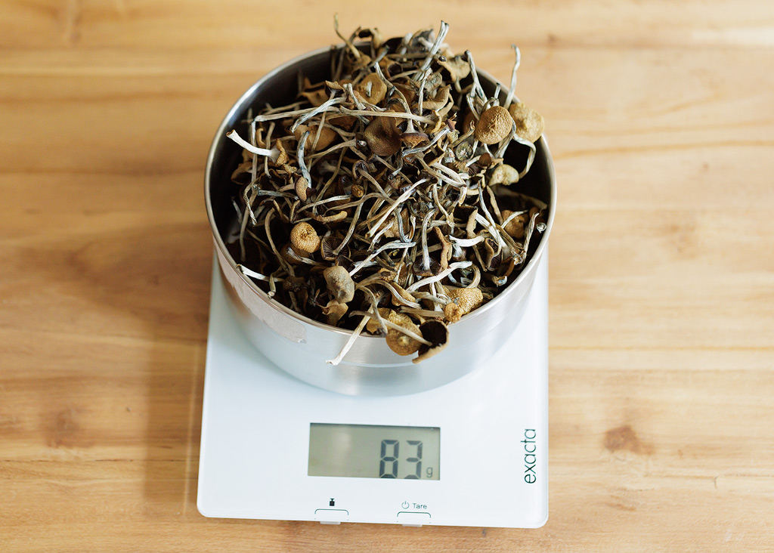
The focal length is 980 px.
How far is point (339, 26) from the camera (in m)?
0.52
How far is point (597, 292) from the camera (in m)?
0.48
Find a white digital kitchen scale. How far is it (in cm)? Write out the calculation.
Position in the image: (376, 437)
Endpoints: (202, 440), (546, 437)
Size in pixels = √((546 − 202)² + (440 − 437)²) = 344 px
Physical size ≈ 15.5 cm
Distance from the camera = focal length × physical size / size in pixels = 980 × 15.5 / 344 = 44.2 cm
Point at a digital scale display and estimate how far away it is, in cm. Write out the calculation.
Position in the image: (375, 452)
Endpoints: (310, 449), (440, 455)
Size in pixels = √((440 − 310)² + (455 − 449)²) = 130 px
Physical size ≈ 5.9 cm
Distance from the camera = focal length × physical size / size in pixels = 980 × 5.9 / 130 = 44.5 cm
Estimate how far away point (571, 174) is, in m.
0.50
